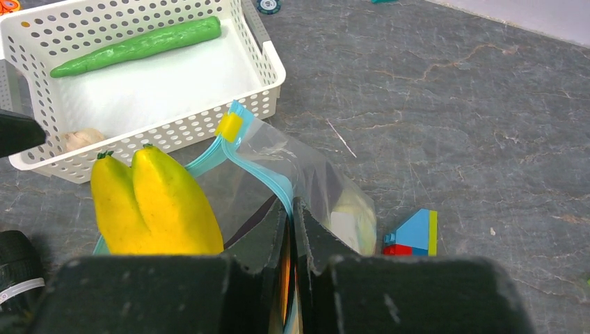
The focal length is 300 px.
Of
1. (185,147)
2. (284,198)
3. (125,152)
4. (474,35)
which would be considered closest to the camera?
(284,198)

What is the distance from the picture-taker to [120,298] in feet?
0.10

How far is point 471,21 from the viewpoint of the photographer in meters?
0.51

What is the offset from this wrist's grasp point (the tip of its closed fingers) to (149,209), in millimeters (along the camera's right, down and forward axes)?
(-71, 4, 3)

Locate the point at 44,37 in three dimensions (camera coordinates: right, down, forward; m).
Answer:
(-0.321, -0.168, 0.384)

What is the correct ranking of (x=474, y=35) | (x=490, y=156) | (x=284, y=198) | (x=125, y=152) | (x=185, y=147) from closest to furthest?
1. (x=284, y=198)
2. (x=125, y=152)
3. (x=185, y=147)
4. (x=490, y=156)
5. (x=474, y=35)

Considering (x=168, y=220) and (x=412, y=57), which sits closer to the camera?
(x=168, y=220)

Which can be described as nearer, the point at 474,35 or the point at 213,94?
the point at 213,94

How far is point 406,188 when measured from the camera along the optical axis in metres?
0.40

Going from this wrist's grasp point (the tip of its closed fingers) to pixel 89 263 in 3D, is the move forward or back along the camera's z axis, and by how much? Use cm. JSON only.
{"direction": "back", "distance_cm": 11.6}

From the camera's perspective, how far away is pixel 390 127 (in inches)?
16.89

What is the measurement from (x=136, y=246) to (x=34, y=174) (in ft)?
1.04

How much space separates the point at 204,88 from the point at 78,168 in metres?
0.19

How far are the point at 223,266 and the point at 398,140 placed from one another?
1.376ft

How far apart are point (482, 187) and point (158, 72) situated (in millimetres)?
483

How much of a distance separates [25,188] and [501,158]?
62.8 centimetres

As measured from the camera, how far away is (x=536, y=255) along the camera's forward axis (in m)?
0.38

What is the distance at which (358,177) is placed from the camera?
39.9 centimetres

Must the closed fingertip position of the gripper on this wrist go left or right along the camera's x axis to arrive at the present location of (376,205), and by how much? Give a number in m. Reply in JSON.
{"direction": "right", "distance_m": 0.108}

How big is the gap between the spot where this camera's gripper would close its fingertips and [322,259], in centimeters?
7.5

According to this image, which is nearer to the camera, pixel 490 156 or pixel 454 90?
pixel 490 156

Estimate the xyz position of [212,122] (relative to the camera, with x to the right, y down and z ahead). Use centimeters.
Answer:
(-9.7, -5.4, 36.1)

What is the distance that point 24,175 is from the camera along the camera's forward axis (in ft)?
1.22

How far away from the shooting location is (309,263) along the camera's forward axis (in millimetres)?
70

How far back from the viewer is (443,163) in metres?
0.41

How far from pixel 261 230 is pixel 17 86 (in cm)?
39.3

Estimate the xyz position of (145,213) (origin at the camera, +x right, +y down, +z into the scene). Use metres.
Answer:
(-0.076, 0.024, 0.154)
